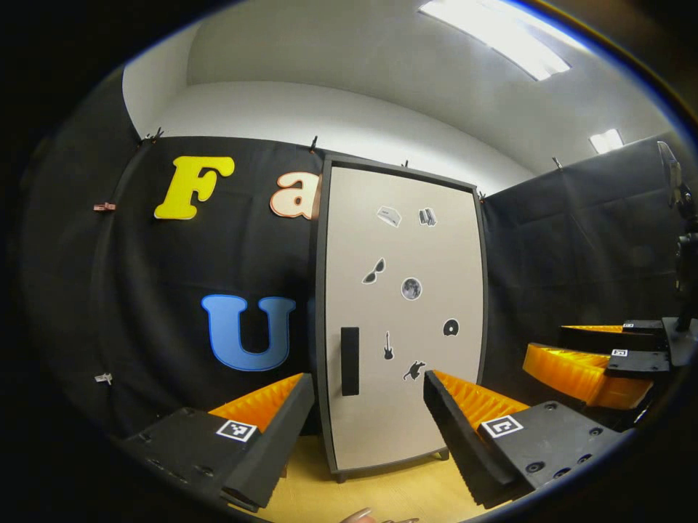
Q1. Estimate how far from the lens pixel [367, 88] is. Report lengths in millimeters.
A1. 1451 mm.

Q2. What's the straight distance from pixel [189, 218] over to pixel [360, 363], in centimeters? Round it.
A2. 78 cm.

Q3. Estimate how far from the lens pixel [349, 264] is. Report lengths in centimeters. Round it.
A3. 41 cm.

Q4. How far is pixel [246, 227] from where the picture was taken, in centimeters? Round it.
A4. 79 cm.

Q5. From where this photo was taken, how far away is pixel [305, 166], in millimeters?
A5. 943 mm.

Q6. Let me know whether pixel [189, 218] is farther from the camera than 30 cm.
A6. Yes.

